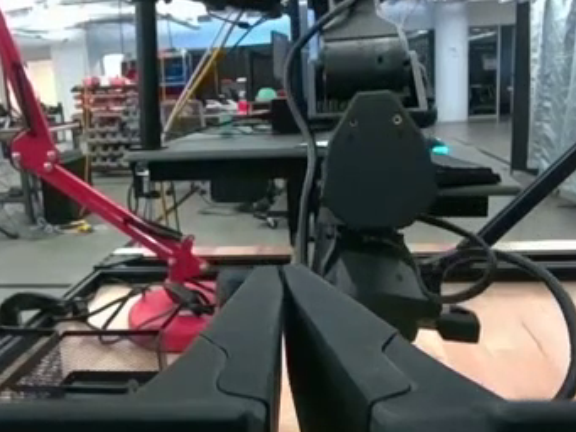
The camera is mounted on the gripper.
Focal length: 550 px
- Guess how far the point at <105, 27> is from the lens. [millimeters] Roughly is fine. Use a full sentence.
- The point at <105, 27> has a depth from the camera of 4070 millimeters.
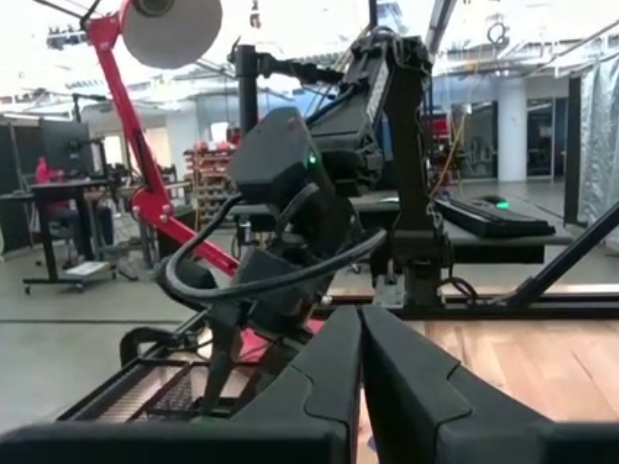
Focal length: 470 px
- Guess how far the point at <16, 383> is from the lens. [millimeters] Roughly is fine. Use a full sentence.
- The point at <16, 383> has a depth from the camera of 2106 millimeters.
